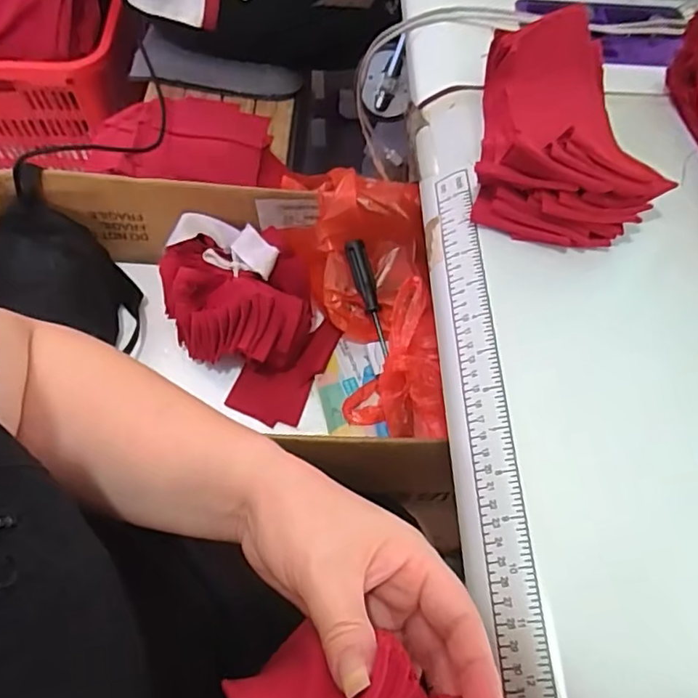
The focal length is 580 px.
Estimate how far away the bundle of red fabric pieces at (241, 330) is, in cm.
67.1
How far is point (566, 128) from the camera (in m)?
0.358
